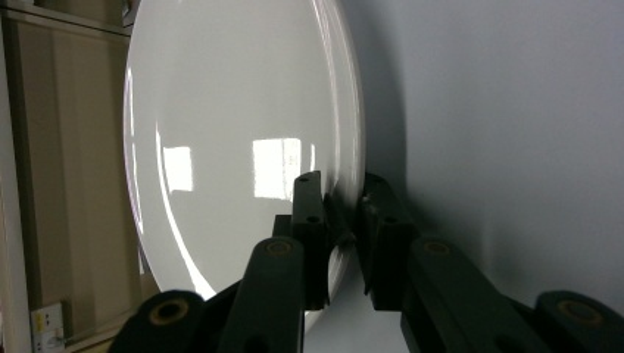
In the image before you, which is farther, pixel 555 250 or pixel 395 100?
pixel 395 100

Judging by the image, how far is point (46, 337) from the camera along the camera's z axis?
3.451ft

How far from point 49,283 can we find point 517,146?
55.09 inches

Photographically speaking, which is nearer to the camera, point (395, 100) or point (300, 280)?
point (300, 280)

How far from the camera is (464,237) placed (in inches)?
3.48

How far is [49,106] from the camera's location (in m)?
1.05

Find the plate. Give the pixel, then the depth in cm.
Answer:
[234,147], 16.2 cm

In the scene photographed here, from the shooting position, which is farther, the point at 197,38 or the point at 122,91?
the point at 122,91

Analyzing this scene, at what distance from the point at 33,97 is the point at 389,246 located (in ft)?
4.42

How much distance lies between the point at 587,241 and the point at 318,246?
0.06 m

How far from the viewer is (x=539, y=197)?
0.249ft

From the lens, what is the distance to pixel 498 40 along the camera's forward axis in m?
0.08

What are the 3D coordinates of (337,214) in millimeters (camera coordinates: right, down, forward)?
(7, 10, 86)

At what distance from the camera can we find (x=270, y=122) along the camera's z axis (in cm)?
13.2

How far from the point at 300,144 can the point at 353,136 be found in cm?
2.9

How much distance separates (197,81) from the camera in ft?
0.60

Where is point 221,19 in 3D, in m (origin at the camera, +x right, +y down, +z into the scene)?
(-0.046, -0.080, 0.161)

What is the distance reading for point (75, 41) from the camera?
3.619 feet
